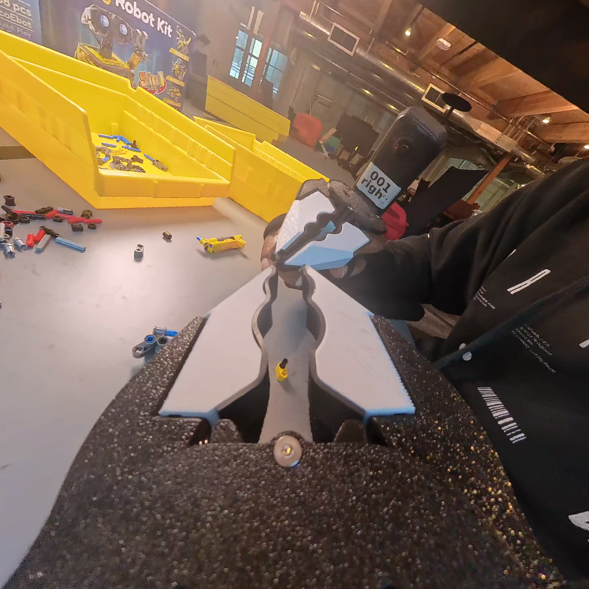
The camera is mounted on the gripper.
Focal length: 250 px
Prompt: Guess how far pixel (x=191, y=315) is from the lens.
Response: ~235 mm

Prompt: What depth would a depth sensor at the camera report for pixel (x=127, y=393)?
Response: ~68 mm

Prompt: Camera-to-pixel (x=543, y=532) range?
Response: ~152 mm

Prompt: Depth to pixel (x=392, y=92), please.
Response: ~4979 mm

Prompt: Give the 3D distance separating pixel (x=411, y=387) and pixel (x=127, y=393).
Response: ~79 mm

